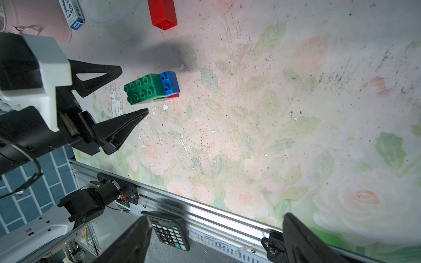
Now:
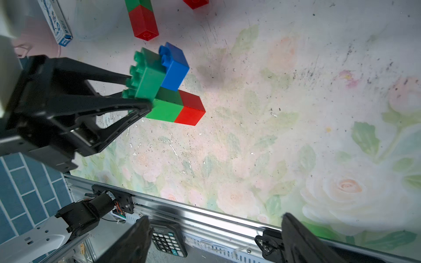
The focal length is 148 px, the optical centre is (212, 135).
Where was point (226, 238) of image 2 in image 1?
[231, 236]
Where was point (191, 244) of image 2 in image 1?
[194, 239]
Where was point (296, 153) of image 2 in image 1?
[313, 159]
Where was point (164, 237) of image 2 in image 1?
[168, 230]
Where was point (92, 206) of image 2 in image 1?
[97, 194]
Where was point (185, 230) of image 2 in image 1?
[189, 225]
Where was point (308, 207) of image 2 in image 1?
[319, 214]
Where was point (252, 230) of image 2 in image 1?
[259, 231]
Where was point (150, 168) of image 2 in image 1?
[158, 161]
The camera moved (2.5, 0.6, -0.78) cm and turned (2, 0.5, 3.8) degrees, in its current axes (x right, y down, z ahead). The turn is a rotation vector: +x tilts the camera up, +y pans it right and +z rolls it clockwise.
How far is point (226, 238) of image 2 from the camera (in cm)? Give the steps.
Same point in image 1: (231, 236)
Lens distortion: small, but non-square pixels can throw off triangulation
Depth by eye ≈ 37.2 cm
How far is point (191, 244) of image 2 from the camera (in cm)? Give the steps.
Same point in image 1: (194, 239)
Lens distortion: small, but non-square pixels can throw off triangulation
Depth by eye ≈ 42.6 cm
